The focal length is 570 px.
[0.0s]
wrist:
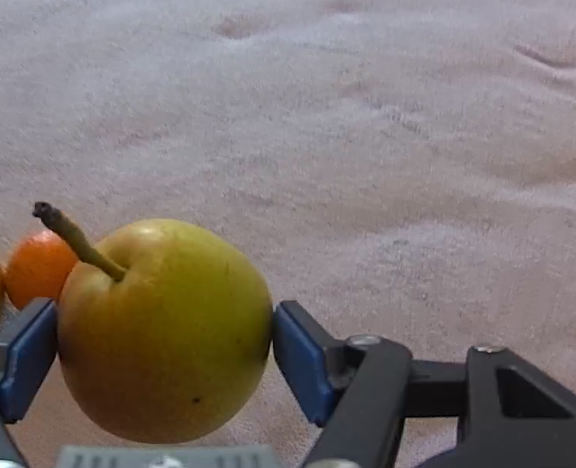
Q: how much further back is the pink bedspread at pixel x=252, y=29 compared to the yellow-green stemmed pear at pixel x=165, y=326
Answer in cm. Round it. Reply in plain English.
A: Around 34 cm, I think.
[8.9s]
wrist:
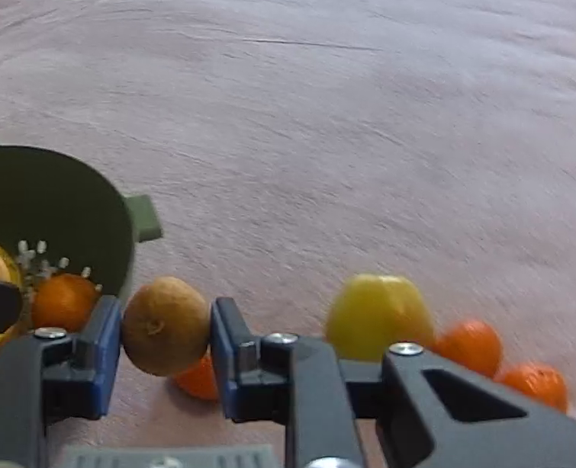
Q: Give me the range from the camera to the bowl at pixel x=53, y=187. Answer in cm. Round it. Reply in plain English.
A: 34 cm.
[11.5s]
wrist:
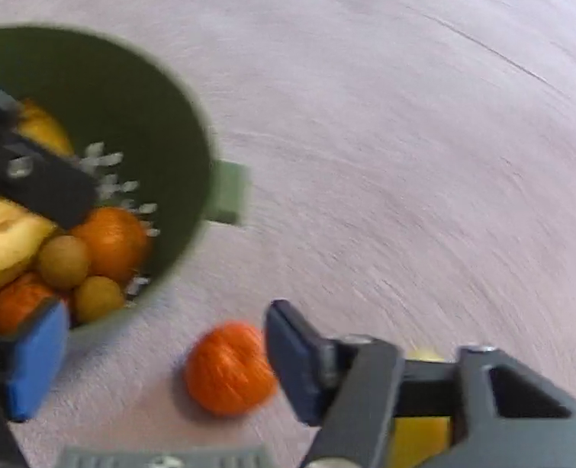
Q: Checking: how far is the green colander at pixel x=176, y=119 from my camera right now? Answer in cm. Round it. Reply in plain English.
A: I'd estimate 28 cm.
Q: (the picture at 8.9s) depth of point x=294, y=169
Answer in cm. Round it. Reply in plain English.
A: Roughly 47 cm.
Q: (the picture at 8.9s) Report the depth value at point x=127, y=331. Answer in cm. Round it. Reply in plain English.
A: It's 13 cm away.
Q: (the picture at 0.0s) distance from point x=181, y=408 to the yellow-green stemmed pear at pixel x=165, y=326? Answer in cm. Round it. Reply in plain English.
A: ~2 cm
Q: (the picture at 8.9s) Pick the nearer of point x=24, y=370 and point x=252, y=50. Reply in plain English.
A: The closer one is point x=24, y=370.
